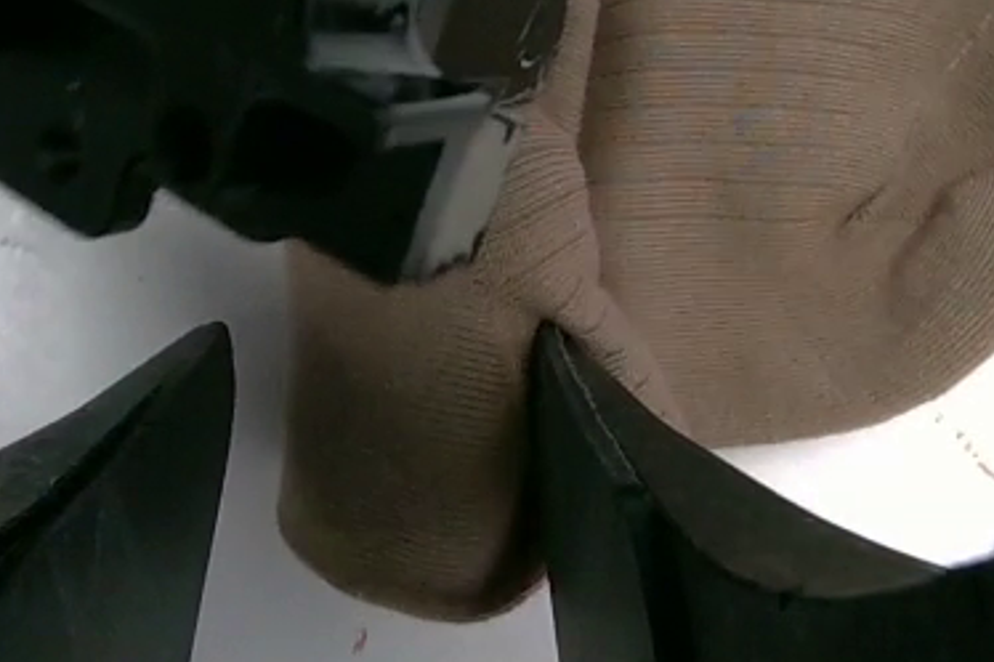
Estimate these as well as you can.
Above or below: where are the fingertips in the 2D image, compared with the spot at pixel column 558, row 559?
above

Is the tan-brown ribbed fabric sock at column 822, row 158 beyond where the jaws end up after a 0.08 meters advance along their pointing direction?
nope

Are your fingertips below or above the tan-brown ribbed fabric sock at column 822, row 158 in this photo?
below

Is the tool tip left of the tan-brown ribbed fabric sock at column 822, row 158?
yep

